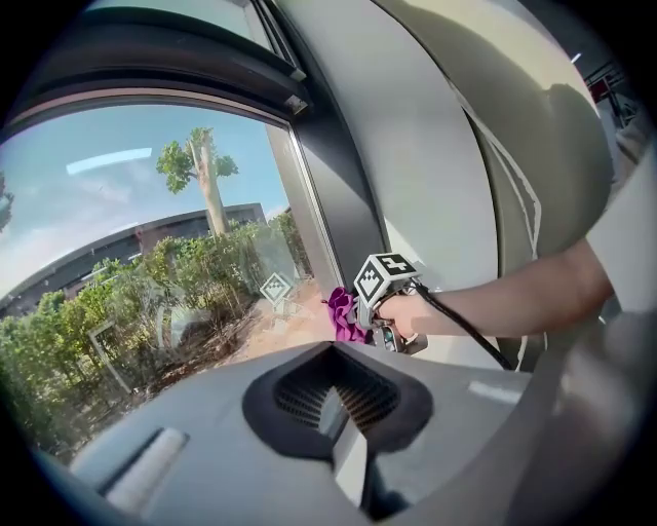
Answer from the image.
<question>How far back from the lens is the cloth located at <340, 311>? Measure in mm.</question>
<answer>352 mm</answer>
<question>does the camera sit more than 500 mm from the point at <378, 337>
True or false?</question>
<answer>false</answer>
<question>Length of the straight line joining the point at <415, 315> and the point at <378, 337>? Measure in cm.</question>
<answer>7.6 cm</answer>
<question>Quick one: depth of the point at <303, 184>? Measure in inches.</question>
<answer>13.6 in</answer>
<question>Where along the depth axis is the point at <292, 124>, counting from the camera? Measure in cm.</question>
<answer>29.8 cm</answer>
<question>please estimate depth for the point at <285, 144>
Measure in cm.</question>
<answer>32.6 cm</answer>
